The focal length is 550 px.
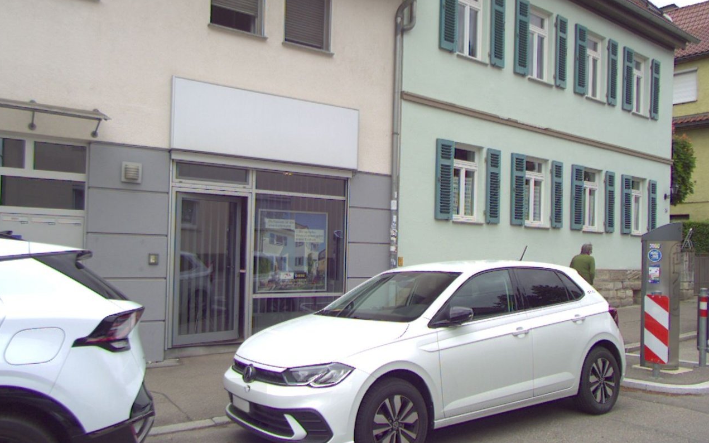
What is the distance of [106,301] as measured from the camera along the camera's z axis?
3092 millimetres

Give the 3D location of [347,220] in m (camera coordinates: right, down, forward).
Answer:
(-0.11, -0.02, 8.90)

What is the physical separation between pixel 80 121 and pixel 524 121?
8.56 metres

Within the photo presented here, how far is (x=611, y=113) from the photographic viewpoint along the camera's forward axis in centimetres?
1401

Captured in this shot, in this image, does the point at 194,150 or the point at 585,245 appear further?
the point at 585,245

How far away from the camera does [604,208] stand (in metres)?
13.6

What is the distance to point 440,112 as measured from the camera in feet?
33.5

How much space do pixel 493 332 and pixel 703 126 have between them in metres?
21.6

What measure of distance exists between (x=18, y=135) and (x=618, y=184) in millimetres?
13081

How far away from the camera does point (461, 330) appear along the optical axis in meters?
4.40

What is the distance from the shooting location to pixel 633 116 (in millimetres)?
14700

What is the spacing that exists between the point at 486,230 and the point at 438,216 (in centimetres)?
141

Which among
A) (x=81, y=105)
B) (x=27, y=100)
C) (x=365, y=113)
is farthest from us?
(x=365, y=113)

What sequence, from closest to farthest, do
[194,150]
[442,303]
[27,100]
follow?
1. [442,303]
2. [27,100]
3. [194,150]

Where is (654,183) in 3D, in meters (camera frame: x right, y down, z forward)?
(8.08, -0.97, 15.47)

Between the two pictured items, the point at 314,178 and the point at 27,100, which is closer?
the point at 27,100

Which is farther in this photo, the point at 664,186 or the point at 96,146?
the point at 664,186

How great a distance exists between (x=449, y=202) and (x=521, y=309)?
18.8 feet

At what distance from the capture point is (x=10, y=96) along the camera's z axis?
6187 millimetres

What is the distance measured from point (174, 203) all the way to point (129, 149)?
0.89m

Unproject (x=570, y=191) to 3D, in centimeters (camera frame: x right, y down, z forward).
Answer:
(487, -64, 1279)

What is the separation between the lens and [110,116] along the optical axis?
22.5 ft

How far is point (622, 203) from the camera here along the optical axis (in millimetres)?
14139
